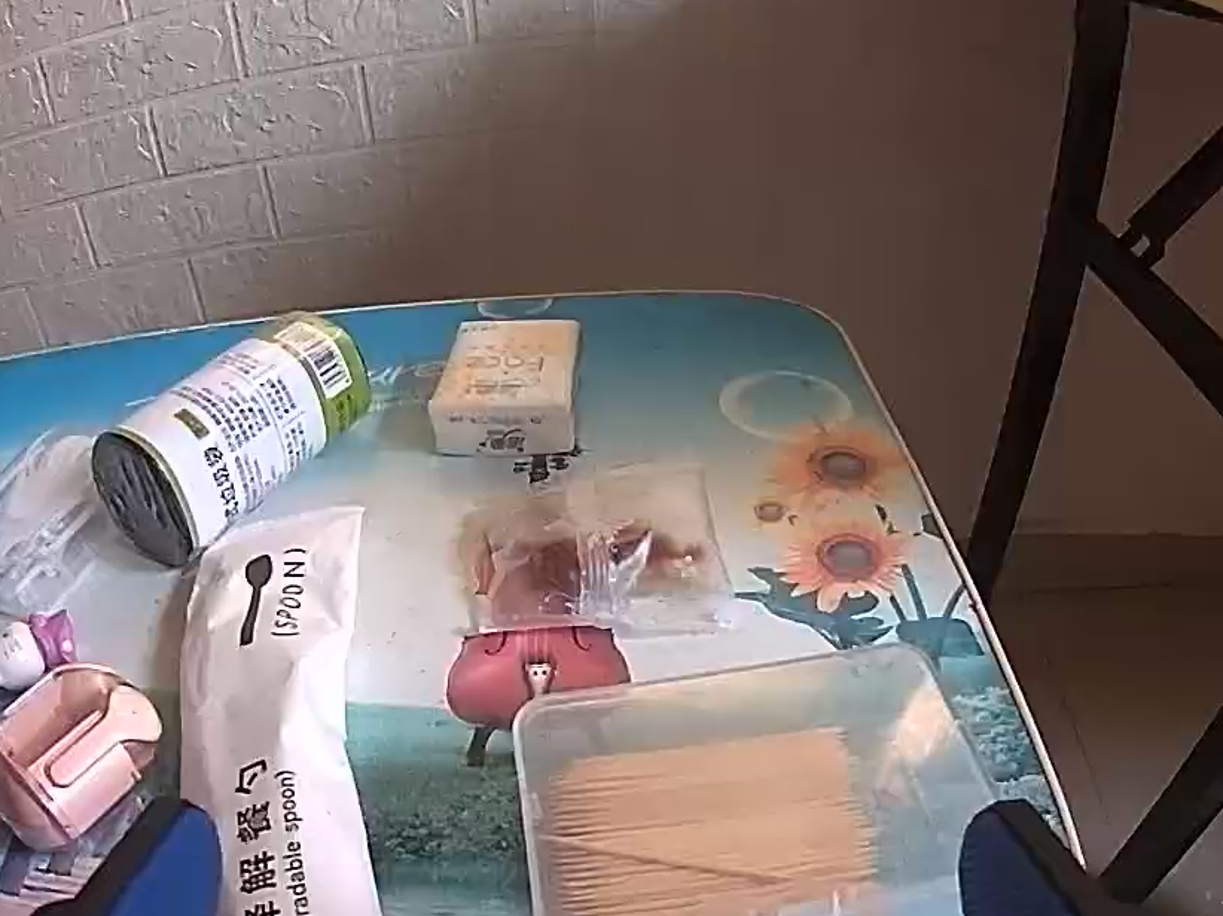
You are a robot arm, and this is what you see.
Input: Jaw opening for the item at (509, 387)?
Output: roughly 0.049 m
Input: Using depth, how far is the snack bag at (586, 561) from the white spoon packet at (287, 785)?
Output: About 0.104 m.
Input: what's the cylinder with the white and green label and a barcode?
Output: a roll of bags
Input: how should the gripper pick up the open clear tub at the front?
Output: keep it level, don't tip it
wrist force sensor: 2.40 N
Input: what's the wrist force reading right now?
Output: 2.40 N
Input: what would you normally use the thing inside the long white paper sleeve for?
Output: eating or scooping food
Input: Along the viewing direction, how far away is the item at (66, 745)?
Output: Around 0.182 m.
